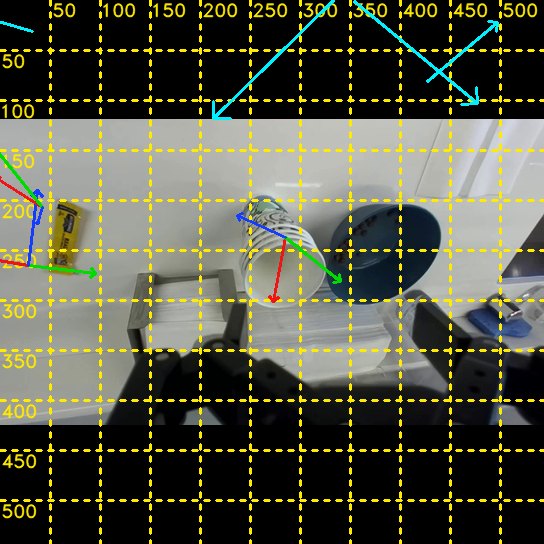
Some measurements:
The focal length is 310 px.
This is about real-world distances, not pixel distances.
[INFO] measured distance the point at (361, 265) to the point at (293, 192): 191 mm
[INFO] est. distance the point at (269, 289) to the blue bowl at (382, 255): 255 mm
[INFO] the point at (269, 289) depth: 367 mm
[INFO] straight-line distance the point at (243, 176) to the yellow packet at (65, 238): 237 mm
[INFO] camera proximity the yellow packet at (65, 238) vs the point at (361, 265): the yellow packet at (65, 238)
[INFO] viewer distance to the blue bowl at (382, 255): 531 mm
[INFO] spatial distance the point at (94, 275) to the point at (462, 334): 457 mm
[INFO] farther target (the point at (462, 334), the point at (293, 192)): the point at (293, 192)
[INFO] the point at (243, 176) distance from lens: 397 mm
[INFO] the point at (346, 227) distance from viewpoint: 436 mm
